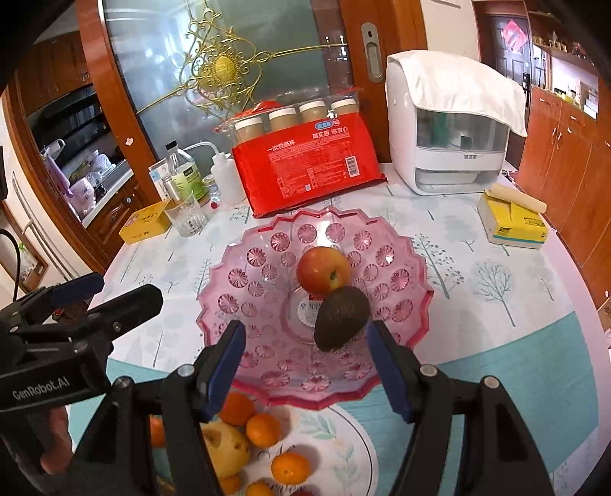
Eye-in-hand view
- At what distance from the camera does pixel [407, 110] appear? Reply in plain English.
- The picture puts pixel [407, 110] at a depth of 312 mm.
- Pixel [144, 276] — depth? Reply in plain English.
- Relative to the camera, pixel [144, 276] sits at a depth of 434 mm.
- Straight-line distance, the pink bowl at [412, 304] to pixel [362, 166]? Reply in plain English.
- The pink bowl at [412, 304] and pixel [362, 166] sit about 318 mm from each other.
